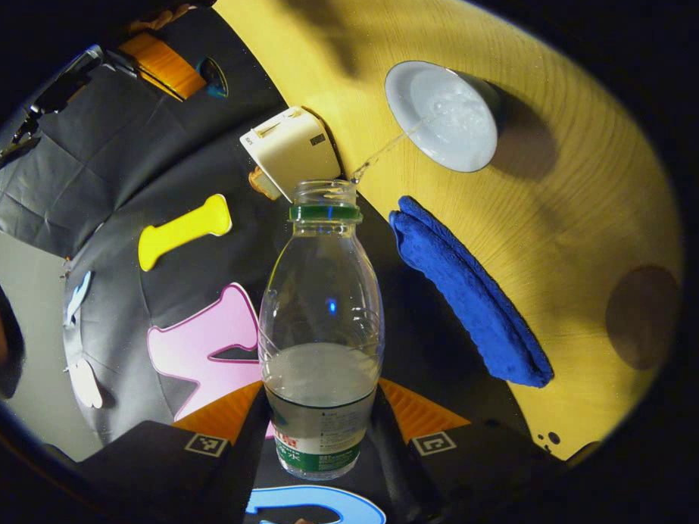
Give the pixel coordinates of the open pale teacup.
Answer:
(441, 115)

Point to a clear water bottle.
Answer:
[319, 310]

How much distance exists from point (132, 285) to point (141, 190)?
0.367 m

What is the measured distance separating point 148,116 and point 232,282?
0.574 metres

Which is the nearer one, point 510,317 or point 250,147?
point 510,317

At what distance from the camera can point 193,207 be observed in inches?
22.91

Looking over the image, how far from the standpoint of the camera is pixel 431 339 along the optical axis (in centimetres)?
38.1

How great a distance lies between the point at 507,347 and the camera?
24.6cm

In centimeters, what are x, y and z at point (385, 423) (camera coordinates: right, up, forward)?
(1.9, -8.1, 8.7)

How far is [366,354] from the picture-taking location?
9.6 centimetres

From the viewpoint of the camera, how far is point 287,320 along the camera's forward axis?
0.089 metres

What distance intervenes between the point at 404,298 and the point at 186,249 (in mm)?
511

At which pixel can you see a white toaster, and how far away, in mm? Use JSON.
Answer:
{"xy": [290, 148], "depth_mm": 416}

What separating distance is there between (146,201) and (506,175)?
0.922 m

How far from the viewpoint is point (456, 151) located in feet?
0.399

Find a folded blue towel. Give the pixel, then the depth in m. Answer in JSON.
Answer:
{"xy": [472, 296], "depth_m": 0.296}

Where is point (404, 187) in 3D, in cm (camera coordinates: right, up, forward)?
(8.3, 12.4, 34.3)

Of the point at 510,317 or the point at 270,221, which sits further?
the point at 270,221

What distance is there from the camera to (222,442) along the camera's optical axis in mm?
55

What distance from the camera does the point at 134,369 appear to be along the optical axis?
35.6cm

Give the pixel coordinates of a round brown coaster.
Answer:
(641, 317)

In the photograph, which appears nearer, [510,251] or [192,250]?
[510,251]
